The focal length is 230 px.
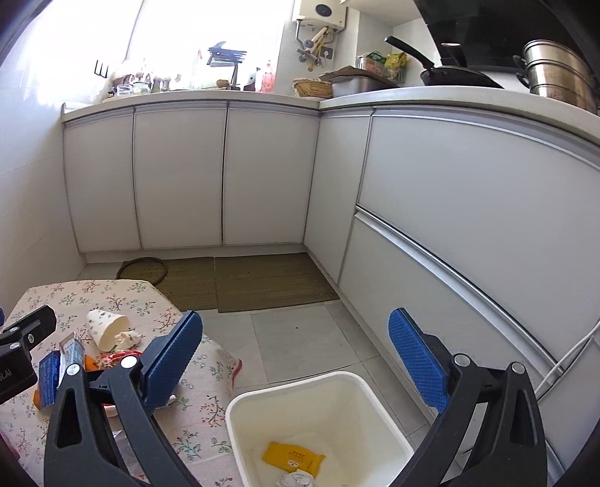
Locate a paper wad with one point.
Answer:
[296, 480]

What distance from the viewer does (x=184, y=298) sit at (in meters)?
0.800

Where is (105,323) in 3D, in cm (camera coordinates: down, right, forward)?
(13.6, -33.6, 27.9)

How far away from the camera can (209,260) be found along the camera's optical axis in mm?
1060

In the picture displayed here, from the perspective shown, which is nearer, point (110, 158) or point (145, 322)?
point (145, 322)

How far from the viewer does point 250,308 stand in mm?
816

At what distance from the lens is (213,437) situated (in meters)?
0.205

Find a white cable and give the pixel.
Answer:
(550, 373)

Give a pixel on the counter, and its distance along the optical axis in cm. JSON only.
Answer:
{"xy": [444, 93], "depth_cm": 33.2}

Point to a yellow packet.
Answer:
(293, 457)

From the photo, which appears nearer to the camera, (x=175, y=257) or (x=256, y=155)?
(x=256, y=155)

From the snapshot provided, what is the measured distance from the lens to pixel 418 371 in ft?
0.241

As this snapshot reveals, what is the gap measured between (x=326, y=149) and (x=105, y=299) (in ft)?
2.945

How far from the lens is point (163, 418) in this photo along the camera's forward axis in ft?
0.679

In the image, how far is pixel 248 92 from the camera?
2.499 ft

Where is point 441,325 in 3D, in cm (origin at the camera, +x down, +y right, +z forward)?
(17.3, 30.5, 40.9)

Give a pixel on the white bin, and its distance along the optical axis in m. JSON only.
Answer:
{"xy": [361, 391], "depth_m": 0.309}

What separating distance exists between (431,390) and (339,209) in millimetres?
787

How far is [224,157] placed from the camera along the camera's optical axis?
86.7cm

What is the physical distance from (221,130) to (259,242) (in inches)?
21.47

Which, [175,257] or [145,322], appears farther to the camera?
[175,257]

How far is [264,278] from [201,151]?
598mm
